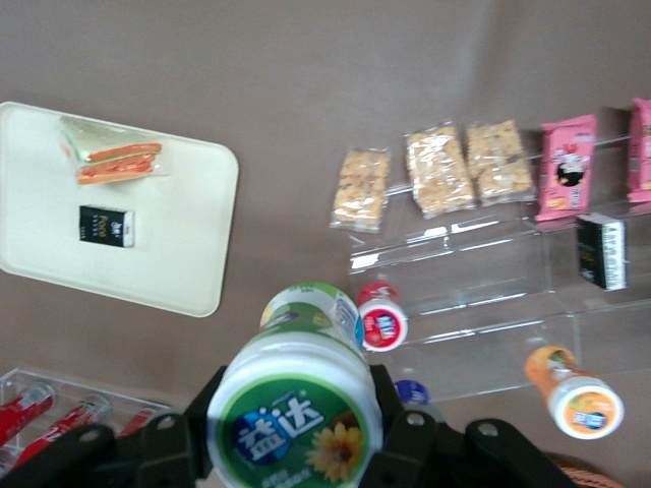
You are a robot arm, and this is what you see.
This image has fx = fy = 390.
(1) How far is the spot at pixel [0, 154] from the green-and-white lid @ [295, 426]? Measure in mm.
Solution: 711 mm
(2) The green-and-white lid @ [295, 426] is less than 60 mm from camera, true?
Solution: no
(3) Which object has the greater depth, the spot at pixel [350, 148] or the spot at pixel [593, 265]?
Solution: the spot at pixel [350, 148]
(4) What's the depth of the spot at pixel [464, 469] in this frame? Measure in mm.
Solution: 94 mm
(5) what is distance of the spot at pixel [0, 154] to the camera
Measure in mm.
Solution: 593 mm
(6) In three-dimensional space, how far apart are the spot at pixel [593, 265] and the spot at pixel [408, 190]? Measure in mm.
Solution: 237 mm
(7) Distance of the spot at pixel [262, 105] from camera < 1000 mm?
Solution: yes
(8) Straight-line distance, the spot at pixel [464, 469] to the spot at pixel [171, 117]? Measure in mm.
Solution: 582 mm
